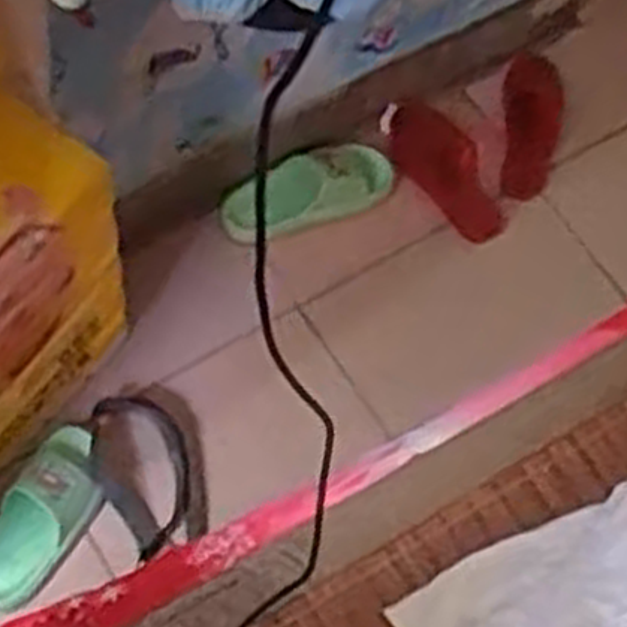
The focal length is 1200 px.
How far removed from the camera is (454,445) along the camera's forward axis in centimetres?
111.7

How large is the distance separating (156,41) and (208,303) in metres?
0.394

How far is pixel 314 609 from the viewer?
103.1 cm

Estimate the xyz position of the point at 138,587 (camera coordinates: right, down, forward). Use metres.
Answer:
(-0.160, 0.249, 1.077)

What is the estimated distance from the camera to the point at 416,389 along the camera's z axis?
1548 millimetres

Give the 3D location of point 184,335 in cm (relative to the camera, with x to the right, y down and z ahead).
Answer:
(-17.6, 3.2, 164.7)

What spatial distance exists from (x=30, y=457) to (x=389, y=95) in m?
0.700

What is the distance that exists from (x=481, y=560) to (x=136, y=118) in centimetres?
67.8

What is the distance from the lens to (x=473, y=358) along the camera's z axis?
1.561m

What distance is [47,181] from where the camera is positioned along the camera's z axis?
1172 mm

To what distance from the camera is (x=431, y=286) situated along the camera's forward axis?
1.613m

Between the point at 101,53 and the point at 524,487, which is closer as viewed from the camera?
the point at 524,487

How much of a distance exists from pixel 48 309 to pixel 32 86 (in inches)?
9.47

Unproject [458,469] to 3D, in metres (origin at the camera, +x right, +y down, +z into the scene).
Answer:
(0.134, 0.144, 1.106)

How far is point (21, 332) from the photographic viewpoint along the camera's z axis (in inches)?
51.27

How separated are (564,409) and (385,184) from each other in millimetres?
611

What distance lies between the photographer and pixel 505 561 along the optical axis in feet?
3.432

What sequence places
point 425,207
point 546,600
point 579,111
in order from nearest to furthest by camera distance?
1. point 546,600
2. point 425,207
3. point 579,111

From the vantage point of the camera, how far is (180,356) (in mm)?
1649

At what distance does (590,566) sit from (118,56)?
2.474 ft

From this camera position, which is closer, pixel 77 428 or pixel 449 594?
pixel 449 594

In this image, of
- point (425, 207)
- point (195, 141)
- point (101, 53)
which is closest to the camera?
point (101, 53)

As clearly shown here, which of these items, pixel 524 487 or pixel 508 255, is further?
pixel 508 255
